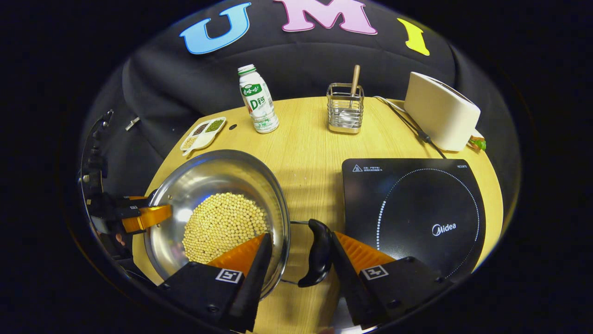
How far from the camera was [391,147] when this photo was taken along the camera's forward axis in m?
0.27

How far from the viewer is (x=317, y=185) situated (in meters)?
0.25

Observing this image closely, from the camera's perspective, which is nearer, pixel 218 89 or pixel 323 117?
pixel 323 117

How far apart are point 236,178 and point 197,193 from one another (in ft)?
0.31

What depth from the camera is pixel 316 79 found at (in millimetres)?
508

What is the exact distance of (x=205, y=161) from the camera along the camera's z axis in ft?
0.66

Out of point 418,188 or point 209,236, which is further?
point 209,236

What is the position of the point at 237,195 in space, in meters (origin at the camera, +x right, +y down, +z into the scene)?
(-0.093, 0.044, 0.216)

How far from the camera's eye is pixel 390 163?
0.619 ft

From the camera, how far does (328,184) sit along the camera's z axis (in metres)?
0.25

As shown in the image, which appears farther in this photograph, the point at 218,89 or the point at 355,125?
the point at 218,89

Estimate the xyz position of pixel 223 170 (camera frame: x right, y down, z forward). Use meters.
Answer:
(-0.114, 0.000, 0.208)

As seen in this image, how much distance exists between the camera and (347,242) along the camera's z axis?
0.11 m

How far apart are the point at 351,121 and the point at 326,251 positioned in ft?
0.96

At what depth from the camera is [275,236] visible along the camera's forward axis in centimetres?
15.6

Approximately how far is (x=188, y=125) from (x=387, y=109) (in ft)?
2.87

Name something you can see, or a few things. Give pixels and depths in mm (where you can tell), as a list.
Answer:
- induction cooktop [417,213]: 132 mm
- white toaster [440,111]
- wire holder [345,109]
- drink bottle [258,99]: 291 mm
- pot [217,208]: 210 mm

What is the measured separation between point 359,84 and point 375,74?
0.10 m
